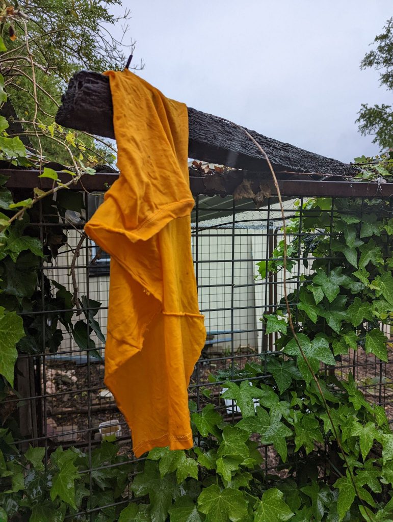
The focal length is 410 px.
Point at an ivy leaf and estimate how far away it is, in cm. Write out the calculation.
Location: (268, 429)
Edges: (247, 417), (287, 449)
Size in the image = sqrt((287 - 247)^2 + (449 - 417)^2) = 51 px
Actual size ≈ 9.9 cm
Distance from the camera = focal length * actual size / size in the image = 410 * 9.9 / 51 = 79.6 cm
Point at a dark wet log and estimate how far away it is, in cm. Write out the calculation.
Location: (202, 133)
Edges: (62, 98), (352, 173)
Size in the image = sqrt((352 - 62)^2 + (173 - 98)^2) = 300 px
Actual size ≈ 50.6 cm
Distance from the camera = focal length * actual size / size in the image = 410 * 50.6 / 300 = 69.2 cm
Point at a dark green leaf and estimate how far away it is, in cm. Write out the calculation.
Location: (307, 433)
Edges: (306, 453), (310, 413)
Size in the image = sqrt((310 - 306)^2 + (453 - 413)^2) = 40 px
Actual size ≈ 7.9 cm
Distance from the camera = focal length * actual size / size in the image = 410 * 7.9 / 40 = 81.0 cm
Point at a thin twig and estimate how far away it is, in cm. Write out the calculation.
Location: (290, 317)
Edges: (243, 127), (363, 505)
Size in the image = sqrt((363 - 243)^2 + (505 - 127)^2) = 397 px
Actual size ≈ 75.6 cm
Distance from the camera = focal length * actual size / size in the image = 410 * 75.6 / 397 = 78.1 cm
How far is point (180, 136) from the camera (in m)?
0.642
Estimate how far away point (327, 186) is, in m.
0.812
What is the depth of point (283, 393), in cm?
86.4
